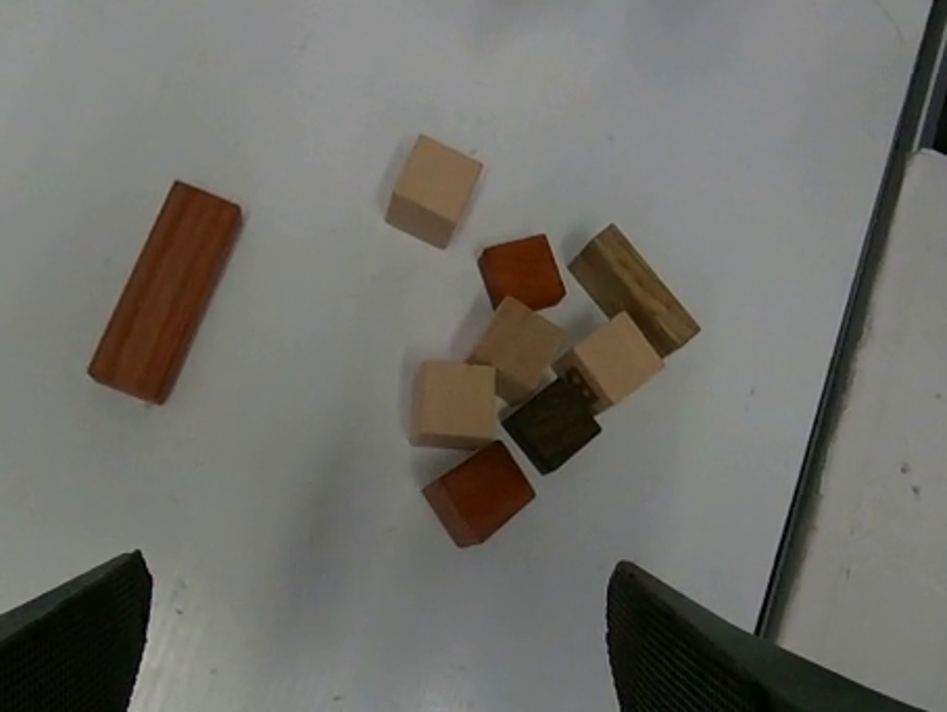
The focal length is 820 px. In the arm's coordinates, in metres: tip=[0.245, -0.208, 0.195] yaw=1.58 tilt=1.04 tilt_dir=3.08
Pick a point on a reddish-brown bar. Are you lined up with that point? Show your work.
Reddish-brown bar: at (180, 270)
Going straight down, the gripper lands at: (333, 594)
Offset right in the picture ≈ -0.067 m
Offset up in the picture ≈ 0.128 m
Picture right, in the arm's axes = (cos(yaw), sin(yaw)) = (cos(1.58), sin(1.58)) = (-0.009, 1.000)
Picture up, in the arm's axes = (-sin(yaw), cos(yaw)) = (-1.000, -0.009)
Move = offset right · picture right + offset up · picture up = -0.067 · (-0.009, 1.000) + 0.128 · (-1.000, -0.009) = (-0.127, -0.068) m
Target = tip + move = (0.245, -0.208) + (-0.127, -0.068) = (0.118, -0.276) m
Distance to move = √((-0.127)² + (-0.068)²) = 0.144 m
Lined up (within 0.02 m)? 0.144 ≥ 0.02, so no
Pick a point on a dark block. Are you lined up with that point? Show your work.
Dark block: at (549, 426)
Going straight down, the gripper lands at: (333, 594)
Offset right in the picture ≈ 0.088 m
Offset up in the picture ≈ 0.071 m
Picture right, in the arm's axes = (cos(yaw), sin(yaw)) = (cos(1.58), sin(1.58)) = (-0.009, 1.000)
Picture up, in the arm's axes = (-sin(yaw), cos(yaw)) = (-1.000, -0.009)
Move = offset right · picture right + offset up · picture up = 0.088 · (-0.009, 1.000) + 0.071 · (-1.000, -0.009) = (-0.072, 0.087) m
Target = tip + move = (0.245, -0.208) + (-0.072, 0.087) = (0.173, -0.121) m
Distance to move = √((-0.072)² + 0.087²) = 0.113 m
Lined up (within 0.02 m)? 0.113 ≥ 0.02, so no
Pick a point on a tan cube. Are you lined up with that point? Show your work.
Tan cube: at (453, 395)
Going straight down, the gripper lands at: (333, 594)
Offset right in the picture ≈ 0.044 m
Offset up in the picture ≈ 0.078 m
Picture right, in the arm's axes = (cos(yaw), sin(yaw)) = (cos(1.58), sin(1.58)) = (-0.009, 1.000)
Picture up, in the arm's axes = (-sin(yaw), cos(yaw)) = (-1.000, -0.009)
Move = offset right · picture right + offset up · picture up = 0.044 · (-0.009, 1.000) + 0.078 · (-1.000, -0.009) = (-0.078, 0.043) m
Target = tip + move = (0.245, -0.208) + (-0.078, 0.043) = (0.167, -0.165) m
Distance to move = √((-0.078)² + 0.043²) = 0.089 m
Lined up (within 0.02 m)? 0.089 ≥ 0.02, so no
